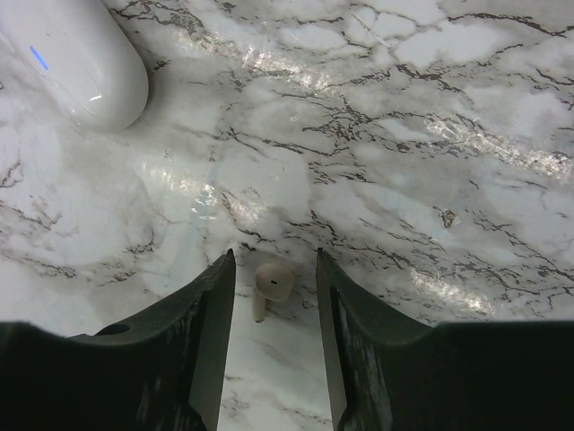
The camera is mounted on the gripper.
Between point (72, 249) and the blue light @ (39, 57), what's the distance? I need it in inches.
around 3.6 in

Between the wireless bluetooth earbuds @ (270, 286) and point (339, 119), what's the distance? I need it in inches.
around 3.0 in

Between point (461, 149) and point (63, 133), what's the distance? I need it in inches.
around 6.8 in

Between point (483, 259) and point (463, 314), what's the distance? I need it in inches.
around 1.0 in

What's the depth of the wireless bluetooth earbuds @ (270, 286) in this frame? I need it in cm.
around 15.8 cm

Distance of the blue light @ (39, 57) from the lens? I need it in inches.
around 5.1 in

